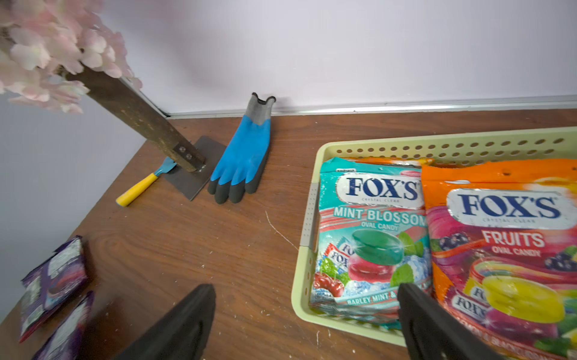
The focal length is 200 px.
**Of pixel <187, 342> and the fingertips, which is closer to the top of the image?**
The fingertips are closer to the top edge than pixel <187, 342>.

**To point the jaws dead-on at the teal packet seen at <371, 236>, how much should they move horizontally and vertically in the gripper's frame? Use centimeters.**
To center the teal packet seen at <371, 236> on the tool axis, the gripper moves 7.8 cm to the right and 5.7 cm down.

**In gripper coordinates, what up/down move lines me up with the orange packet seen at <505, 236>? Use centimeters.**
The gripper's vertical error to the orange packet seen at <505, 236>, expressed in its own frame, is 3.5 cm down.

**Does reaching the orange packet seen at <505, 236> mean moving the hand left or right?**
Right, judging by the image.

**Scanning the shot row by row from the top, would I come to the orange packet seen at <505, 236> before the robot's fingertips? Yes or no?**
Yes.

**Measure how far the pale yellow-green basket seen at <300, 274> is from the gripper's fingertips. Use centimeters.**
Around 13.4 cm to the pale yellow-green basket seen at <300, 274>.

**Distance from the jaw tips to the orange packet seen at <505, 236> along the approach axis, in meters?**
Roughly 0.081 m.

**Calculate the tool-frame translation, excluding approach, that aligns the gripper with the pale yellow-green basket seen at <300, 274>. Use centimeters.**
To center the pale yellow-green basket seen at <300, 274> on the tool axis, the gripper moves 0.3 cm to the right and 9.7 cm down.

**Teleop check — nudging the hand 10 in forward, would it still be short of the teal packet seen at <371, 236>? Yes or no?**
No.

